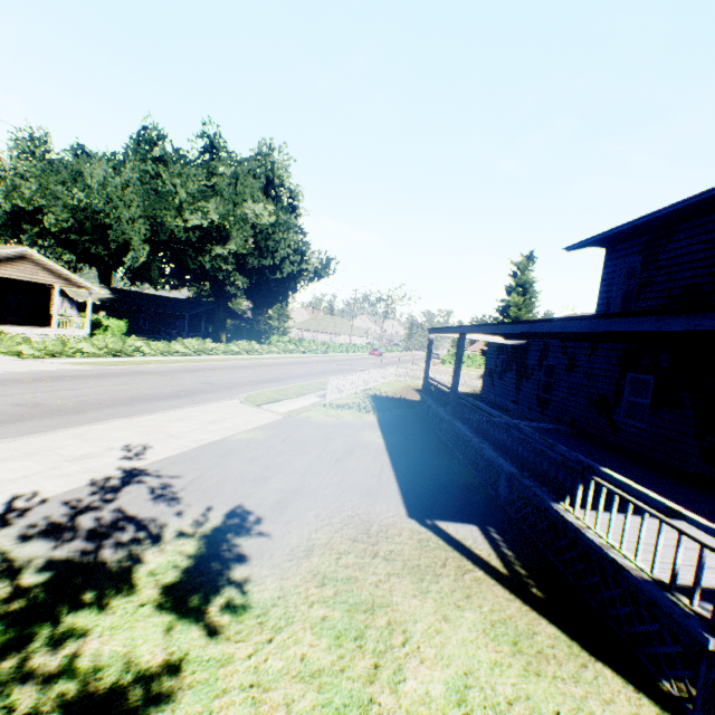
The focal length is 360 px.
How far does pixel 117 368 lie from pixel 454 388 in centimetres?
1863

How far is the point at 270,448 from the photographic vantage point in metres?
10.4

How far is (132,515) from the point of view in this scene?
6.19m

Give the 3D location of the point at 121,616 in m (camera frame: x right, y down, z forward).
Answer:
(-2.75, 3.01, 4.16)

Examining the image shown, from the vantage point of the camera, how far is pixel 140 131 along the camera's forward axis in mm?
34469

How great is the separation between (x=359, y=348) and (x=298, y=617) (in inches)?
2660

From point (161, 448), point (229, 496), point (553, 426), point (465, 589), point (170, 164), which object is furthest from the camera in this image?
point (170, 164)

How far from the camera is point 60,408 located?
1163cm

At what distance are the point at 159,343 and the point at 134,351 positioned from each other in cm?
235

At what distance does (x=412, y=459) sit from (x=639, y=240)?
10333mm

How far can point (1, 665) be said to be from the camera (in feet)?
11.3

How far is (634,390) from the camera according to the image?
533 inches

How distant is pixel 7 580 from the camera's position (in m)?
4.46

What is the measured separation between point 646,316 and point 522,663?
4.68 meters

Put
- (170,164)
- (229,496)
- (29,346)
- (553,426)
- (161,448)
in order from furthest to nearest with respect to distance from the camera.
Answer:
1. (170,164)
2. (29,346)
3. (553,426)
4. (161,448)
5. (229,496)

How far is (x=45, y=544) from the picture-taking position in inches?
204

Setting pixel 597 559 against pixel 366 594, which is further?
pixel 597 559

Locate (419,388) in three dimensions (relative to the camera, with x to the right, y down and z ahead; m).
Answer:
(5.01, 2.48, 28.91)

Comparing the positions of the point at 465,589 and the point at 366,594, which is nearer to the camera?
the point at 366,594

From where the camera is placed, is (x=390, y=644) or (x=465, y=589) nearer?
(x=390, y=644)

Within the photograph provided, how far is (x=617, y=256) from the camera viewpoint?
1269 centimetres

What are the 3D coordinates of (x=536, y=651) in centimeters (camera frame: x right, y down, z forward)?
(221, 363, 440)

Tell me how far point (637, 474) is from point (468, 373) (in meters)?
36.3
